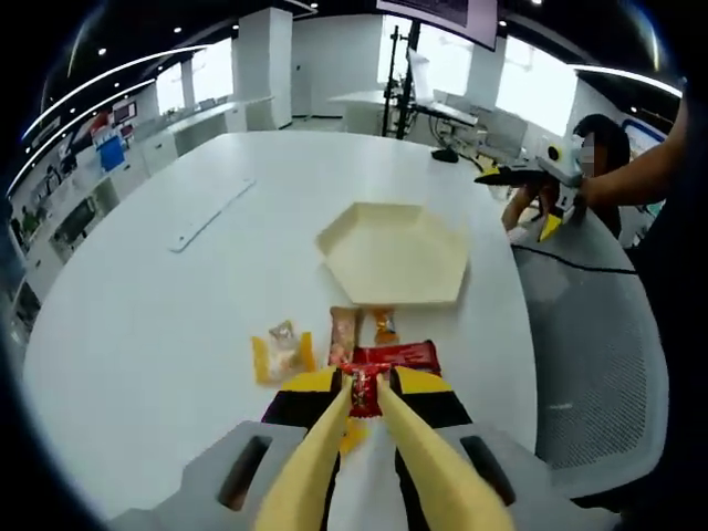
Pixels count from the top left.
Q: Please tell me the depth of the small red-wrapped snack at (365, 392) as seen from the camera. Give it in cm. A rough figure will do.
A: Roughly 10 centimeters from the viewpoint.
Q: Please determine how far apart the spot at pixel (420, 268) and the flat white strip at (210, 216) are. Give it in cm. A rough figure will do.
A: Straight line: 41 centimeters.
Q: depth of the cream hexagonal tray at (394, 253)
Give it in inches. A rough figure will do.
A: The depth is 13 inches.
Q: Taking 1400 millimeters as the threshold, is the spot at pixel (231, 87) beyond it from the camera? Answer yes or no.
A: Yes.
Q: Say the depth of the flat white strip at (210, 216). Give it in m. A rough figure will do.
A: That's 0.39 meters.
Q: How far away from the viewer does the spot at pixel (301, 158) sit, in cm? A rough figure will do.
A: Around 60 centimeters.
